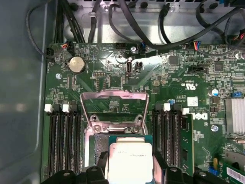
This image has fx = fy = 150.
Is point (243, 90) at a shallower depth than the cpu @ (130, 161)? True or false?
false
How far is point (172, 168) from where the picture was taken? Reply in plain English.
Looks like 11.1cm.
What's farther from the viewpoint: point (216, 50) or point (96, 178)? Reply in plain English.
The farther one is point (216, 50).
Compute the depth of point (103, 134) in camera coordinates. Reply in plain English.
18.2cm, roughly.
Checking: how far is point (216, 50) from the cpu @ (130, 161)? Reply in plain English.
I get 17.6cm.
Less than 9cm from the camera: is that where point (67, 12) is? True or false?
false
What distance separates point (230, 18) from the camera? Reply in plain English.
It's about 18.8cm away.
